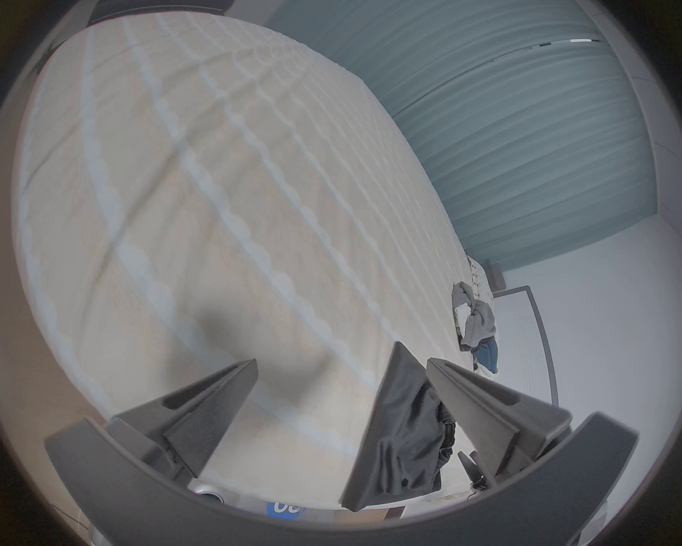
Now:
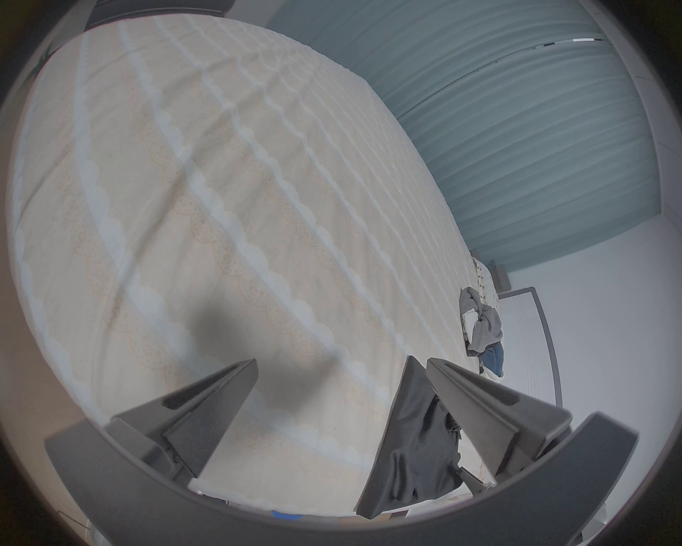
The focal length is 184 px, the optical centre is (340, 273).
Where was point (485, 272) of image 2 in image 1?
[479, 271]
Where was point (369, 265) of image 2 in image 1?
[354, 246]
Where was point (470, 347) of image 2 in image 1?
[463, 341]
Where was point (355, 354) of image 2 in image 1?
[337, 331]
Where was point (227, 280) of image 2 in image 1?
[209, 245]
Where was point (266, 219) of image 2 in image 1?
[251, 194]
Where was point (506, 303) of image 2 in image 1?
[501, 301]
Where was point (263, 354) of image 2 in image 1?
[239, 319]
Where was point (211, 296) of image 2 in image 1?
[192, 259]
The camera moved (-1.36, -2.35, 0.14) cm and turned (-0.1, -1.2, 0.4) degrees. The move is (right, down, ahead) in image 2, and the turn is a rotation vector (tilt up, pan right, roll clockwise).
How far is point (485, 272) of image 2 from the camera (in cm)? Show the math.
Match in image 1: (479, 271)
Lens distortion: too large to triangulate
Estimated depth: about 115.3 cm
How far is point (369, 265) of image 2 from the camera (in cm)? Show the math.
Match in image 1: (354, 246)
Lens distortion: small
With the camera's turn undone = (354, 246) rotated by (0.1, 1.2, -0.4) degrees = (358, 246)
Shift in y = 246 - 265 = -19 px
Pixels from centre = 246 - 273 = -27 px
Depth = (focal length * move down - pixels from centre * move ahead) / shift = (184 * (-2.35) - (-27) * 0.14) / (-19) = (-432.4 - (-3.78)) / (-19) = -428.62 / (-19) = 22.6 cm
